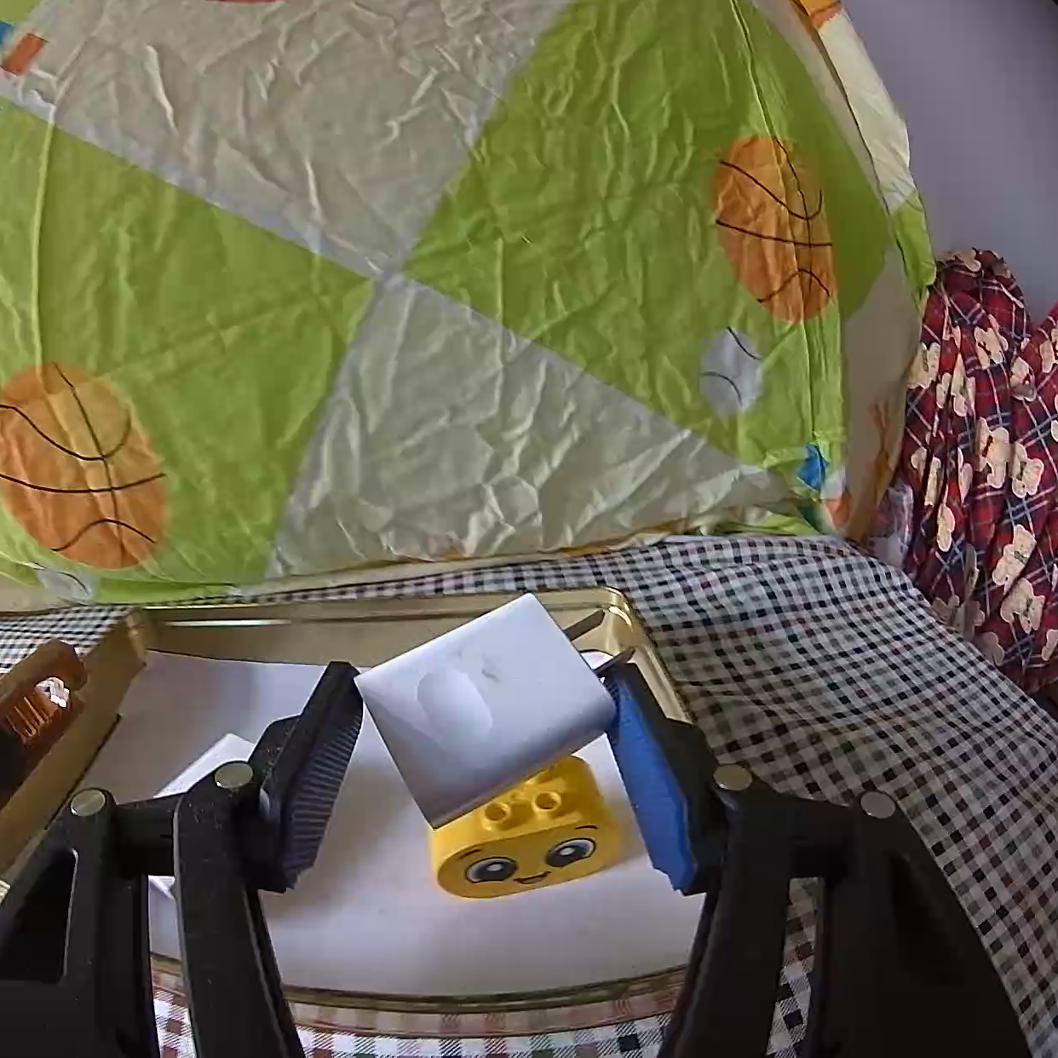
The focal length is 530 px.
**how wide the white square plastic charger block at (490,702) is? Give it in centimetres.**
About 4.5 centimetres across.

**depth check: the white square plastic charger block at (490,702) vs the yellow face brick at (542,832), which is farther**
The yellow face brick is the more distant one.

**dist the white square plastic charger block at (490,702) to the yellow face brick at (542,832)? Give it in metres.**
approx 0.066 metres

